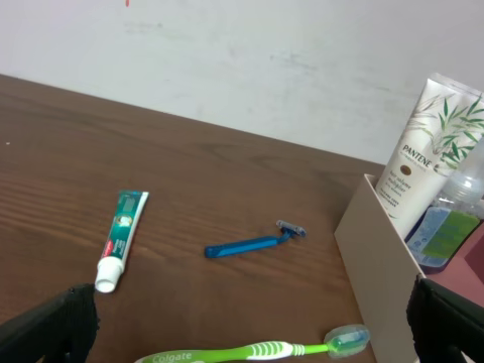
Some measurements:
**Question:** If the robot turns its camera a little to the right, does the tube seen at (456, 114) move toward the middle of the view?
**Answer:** yes

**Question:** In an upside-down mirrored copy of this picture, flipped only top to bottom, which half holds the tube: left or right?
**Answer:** right

